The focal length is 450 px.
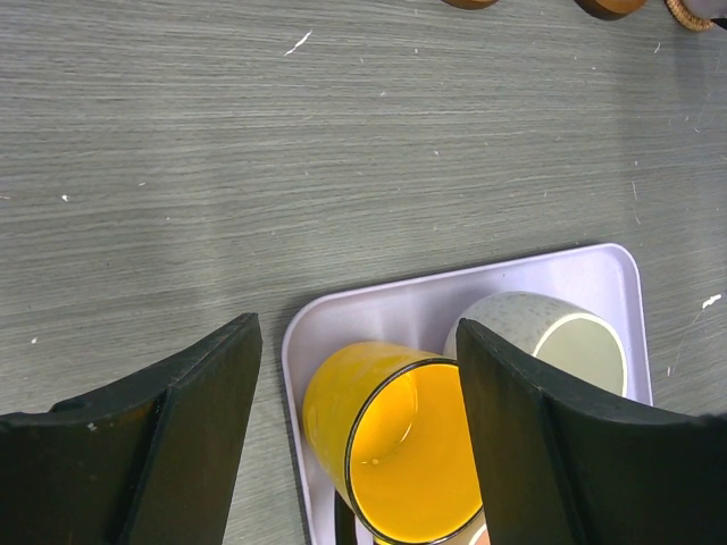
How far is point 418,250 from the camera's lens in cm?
30.3

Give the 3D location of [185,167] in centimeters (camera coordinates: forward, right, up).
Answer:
(24.6, -9.9, 5.9)

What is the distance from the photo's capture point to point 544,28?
0.350 m

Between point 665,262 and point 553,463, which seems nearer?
point 553,463

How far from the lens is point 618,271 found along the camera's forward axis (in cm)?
37.6

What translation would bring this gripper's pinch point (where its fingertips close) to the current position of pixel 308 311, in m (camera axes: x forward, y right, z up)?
(0.117, -0.031, -0.005)

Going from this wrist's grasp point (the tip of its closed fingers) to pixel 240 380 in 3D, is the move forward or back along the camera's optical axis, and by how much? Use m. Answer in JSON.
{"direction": "back", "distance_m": 0.026}

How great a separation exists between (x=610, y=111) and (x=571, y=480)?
0.398m

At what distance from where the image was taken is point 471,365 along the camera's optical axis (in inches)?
5.00

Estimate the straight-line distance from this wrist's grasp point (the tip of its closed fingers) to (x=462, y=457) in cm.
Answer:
13.1

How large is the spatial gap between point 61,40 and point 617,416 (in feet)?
0.931

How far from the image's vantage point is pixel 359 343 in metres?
0.274

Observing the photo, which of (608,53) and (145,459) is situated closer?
(145,459)

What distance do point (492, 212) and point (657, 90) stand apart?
0.740 feet

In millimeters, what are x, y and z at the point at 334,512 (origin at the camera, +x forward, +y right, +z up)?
(251, -17, -135)

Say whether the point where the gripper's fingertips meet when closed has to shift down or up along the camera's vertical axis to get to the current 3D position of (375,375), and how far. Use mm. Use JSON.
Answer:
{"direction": "down", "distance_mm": 30}

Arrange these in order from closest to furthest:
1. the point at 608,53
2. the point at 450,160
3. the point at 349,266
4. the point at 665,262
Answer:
the point at 349,266 → the point at 450,160 → the point at 608,53 → the point at 665,262

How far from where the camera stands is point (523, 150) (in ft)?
1.115

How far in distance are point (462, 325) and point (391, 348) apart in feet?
0.368

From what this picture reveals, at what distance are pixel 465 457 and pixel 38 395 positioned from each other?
0.219 meters

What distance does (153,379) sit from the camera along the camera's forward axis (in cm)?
9.0

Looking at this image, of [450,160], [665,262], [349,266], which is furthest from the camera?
[665,262]

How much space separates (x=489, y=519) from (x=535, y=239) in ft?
0.886

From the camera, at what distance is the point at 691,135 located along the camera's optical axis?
1.385 ft

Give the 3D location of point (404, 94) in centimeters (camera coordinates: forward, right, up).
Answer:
(30.0, 2.8, 12.1)

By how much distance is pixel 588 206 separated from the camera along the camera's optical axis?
0.368m

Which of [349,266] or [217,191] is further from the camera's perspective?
[349,266]
